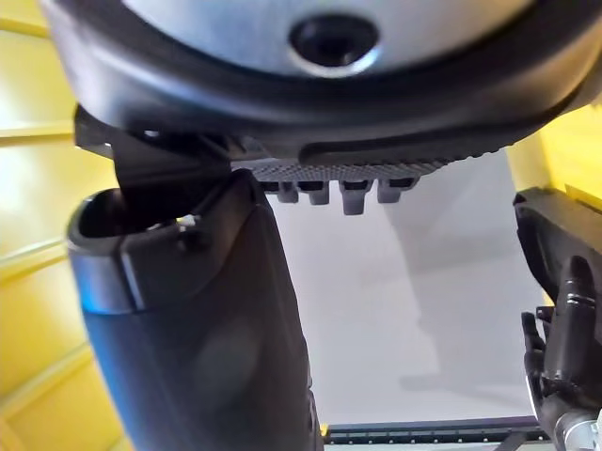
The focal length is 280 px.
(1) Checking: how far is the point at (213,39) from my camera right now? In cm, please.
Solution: I'd estimate 4 centimeters.
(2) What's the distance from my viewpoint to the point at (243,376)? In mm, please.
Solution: 68 millimeters from the camera.
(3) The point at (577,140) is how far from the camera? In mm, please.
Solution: It's about 174 millimeters away.
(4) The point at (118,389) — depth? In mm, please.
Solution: About 64 millimeters from the camera.
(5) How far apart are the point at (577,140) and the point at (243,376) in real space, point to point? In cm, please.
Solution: Roughly 23 centimeters in a straight line.
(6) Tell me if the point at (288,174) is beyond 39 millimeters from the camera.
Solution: yes
